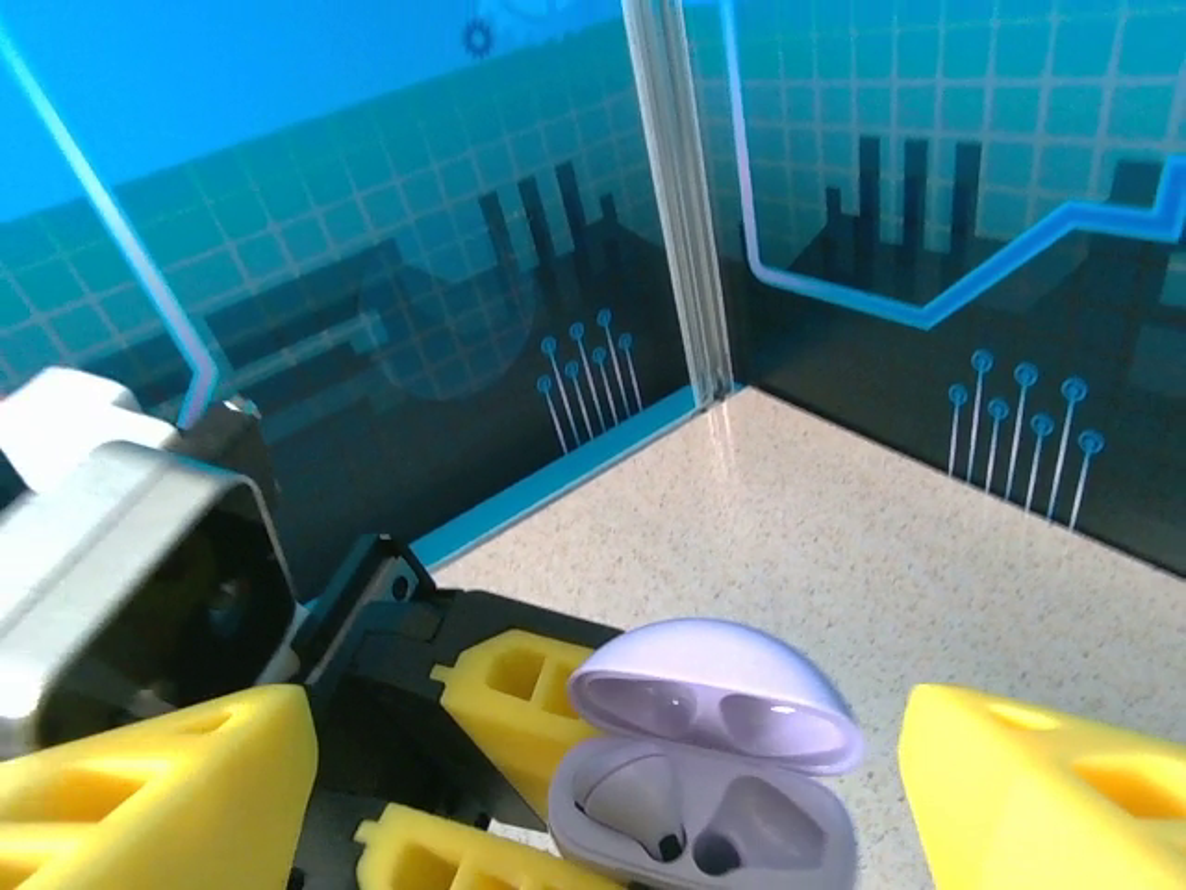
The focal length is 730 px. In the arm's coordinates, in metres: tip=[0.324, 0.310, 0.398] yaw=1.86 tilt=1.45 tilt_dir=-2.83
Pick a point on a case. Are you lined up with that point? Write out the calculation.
Case: at (716, 826)
Going straight down, the gripper lands at: (649, 849)
Gap right in the picture: about 0.011 m
Gap up in the picture: about 0.003 m
Picture right, in the arm's axes = (cos(yaw), sin(yaw)) = (cos(1.86), sin(1.86)) = (-0.285, 0.958)
Picture up, in the arm's axes = (-sin(yaw), cos(yaw)) = (-0.958, -0.285)
Move = gap right * picture right + gap up * picture up = 0.011 * (-0.285, 0.958) + 0.003 * (-0.958, -0.285) = (-0.006, 0.010) m
New position = tip + move = (0.324, 0.310) + (-0.006, 0.010) = (0.318, 0.320) m
Distance to move = sqrt((-0.006)^2 + 0.010^2) = 0.012 m
Lined up (within 0.02 m)? 0.012 < 0.02, so yes
